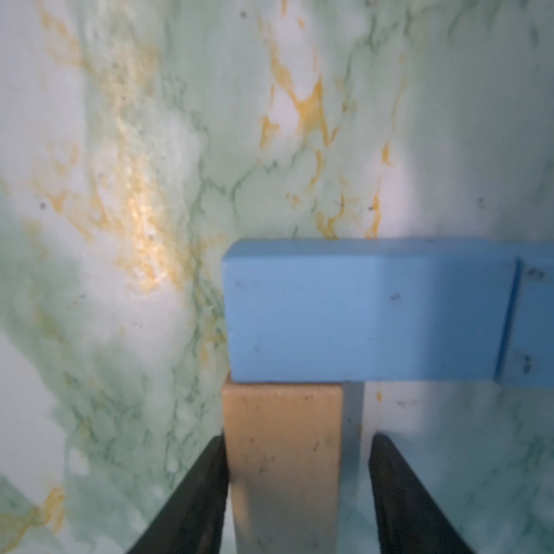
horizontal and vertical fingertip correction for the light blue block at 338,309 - 1.0 centimetres to the right, 5.1 centimetres up
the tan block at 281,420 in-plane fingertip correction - 0.3 centimetres to the left, 2.5 centimetres up
